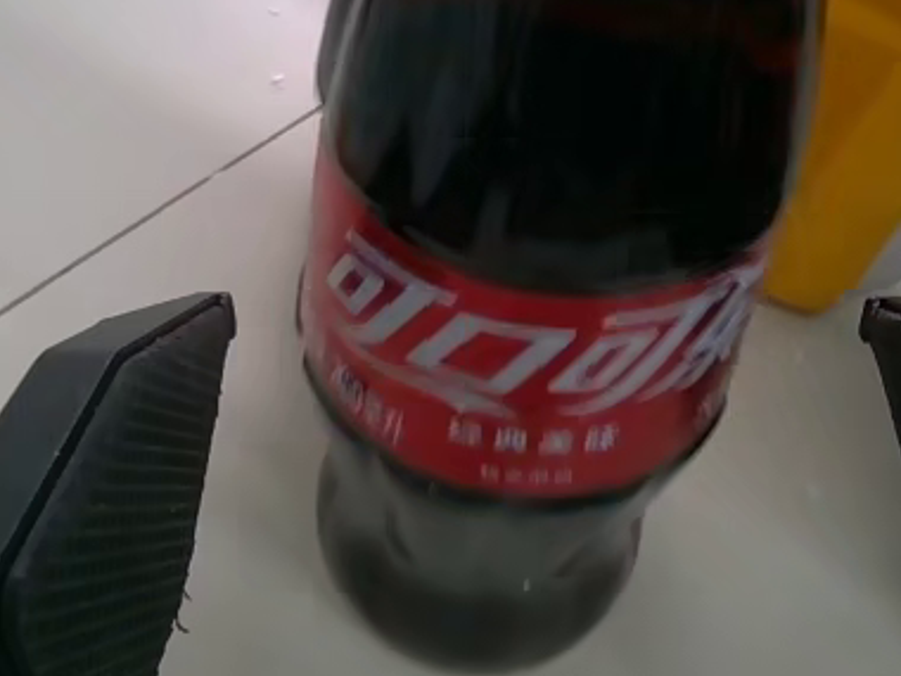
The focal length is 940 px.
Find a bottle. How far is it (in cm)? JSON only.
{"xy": [577, 8], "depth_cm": 8.0}
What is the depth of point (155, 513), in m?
0.076
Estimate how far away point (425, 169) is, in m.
0.091
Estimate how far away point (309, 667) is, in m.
0.153
